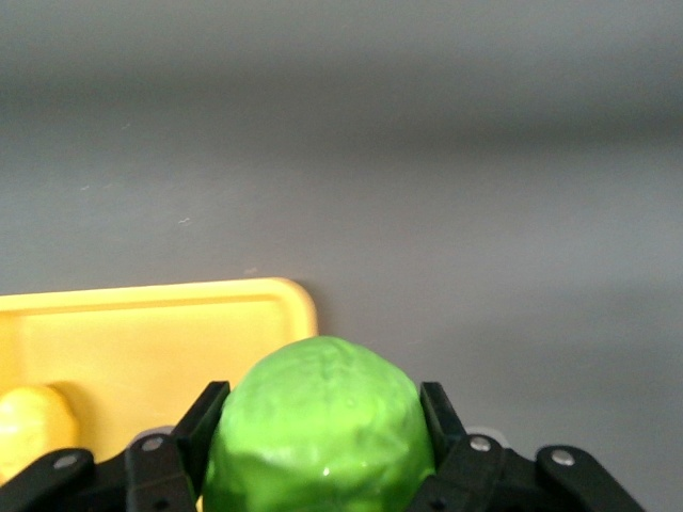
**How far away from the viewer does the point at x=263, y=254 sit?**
Looks like 0.396 m.

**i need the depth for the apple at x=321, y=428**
I'd say 0.111 m.

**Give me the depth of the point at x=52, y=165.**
0.398 m or so.

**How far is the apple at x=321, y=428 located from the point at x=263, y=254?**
They're about 0.298 m apart.

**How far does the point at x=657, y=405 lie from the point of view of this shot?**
Its depth is about 0.392 m.

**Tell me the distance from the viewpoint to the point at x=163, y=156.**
It's 0.394 m away.

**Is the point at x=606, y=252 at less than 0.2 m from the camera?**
no

